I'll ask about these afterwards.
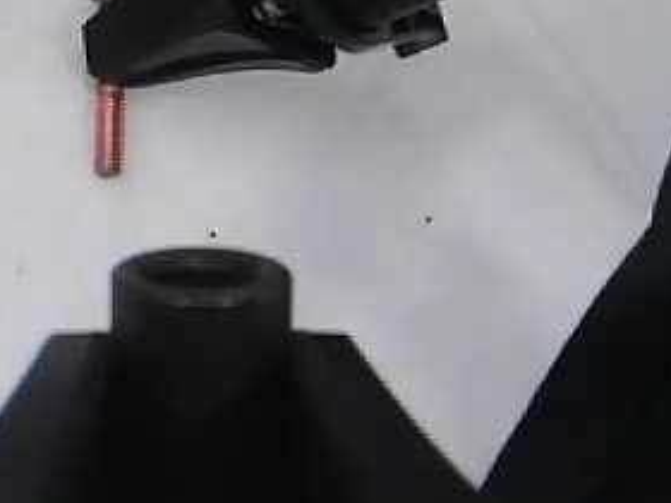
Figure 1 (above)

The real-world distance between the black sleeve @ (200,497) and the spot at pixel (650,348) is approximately 15.4 inches.
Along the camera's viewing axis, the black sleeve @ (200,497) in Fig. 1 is 4.1 inches out.
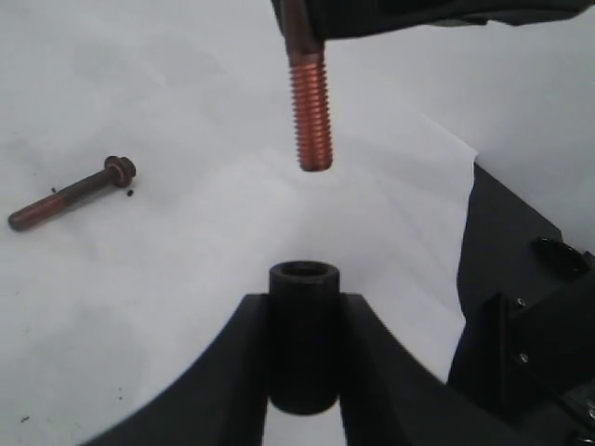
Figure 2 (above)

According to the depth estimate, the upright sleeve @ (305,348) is 4.0 inches from the camera.
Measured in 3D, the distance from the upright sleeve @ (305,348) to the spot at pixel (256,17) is 20.7 inches.
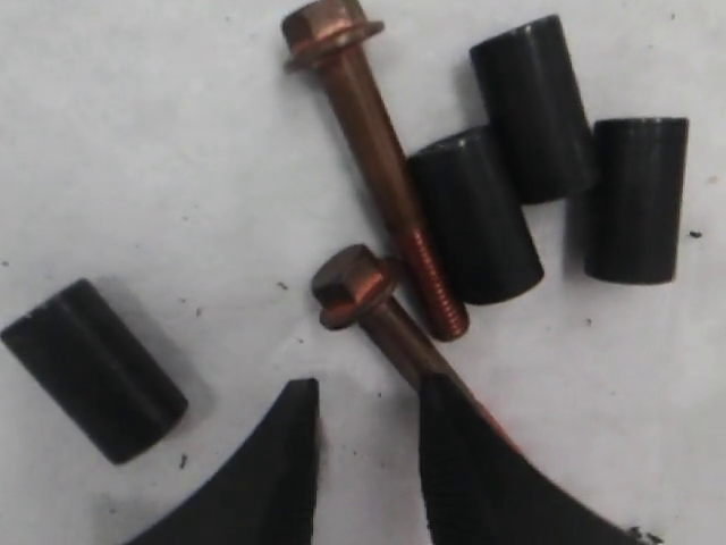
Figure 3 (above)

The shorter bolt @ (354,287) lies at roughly 4.0 inches from the camera.
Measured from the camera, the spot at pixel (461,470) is 3.2 inches away.
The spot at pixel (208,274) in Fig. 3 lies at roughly 4.3 inches from the camera.
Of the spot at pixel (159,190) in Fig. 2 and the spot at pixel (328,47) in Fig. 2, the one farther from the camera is the spot at pixel (328,47) in Fig. 2.
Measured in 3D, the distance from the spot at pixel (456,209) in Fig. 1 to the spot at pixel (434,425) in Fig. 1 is 3.3 inches.
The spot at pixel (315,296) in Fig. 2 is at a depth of 4.0 inches.
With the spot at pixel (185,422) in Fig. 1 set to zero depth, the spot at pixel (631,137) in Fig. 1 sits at 16.2 inches.
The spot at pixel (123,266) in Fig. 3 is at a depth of 4.2 inches.
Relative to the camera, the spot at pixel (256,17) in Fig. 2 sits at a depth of 21.9 inches.
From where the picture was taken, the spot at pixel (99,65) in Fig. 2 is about 13.4 inches away.
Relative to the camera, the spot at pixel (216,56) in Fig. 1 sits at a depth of 13.2 inches.
